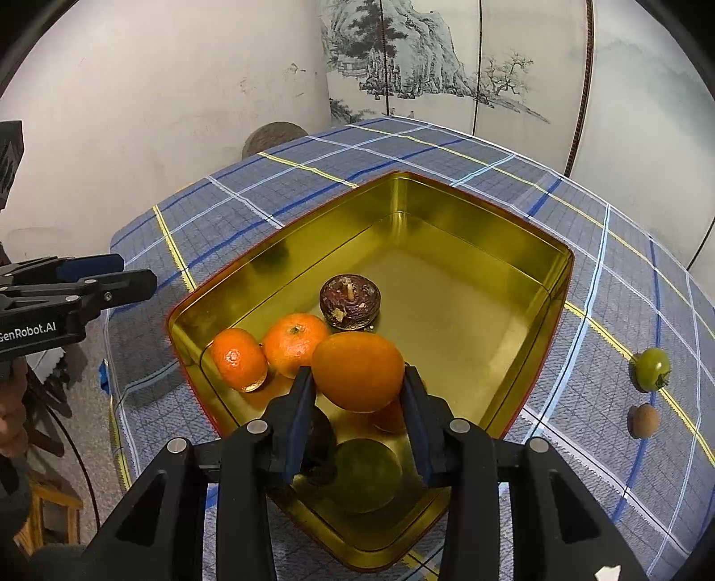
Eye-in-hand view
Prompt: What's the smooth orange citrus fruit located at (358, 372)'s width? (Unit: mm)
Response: Around 36 mm across.

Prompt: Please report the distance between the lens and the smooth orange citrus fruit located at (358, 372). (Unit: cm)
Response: Roughly 9.9 cm from the viewpoint.

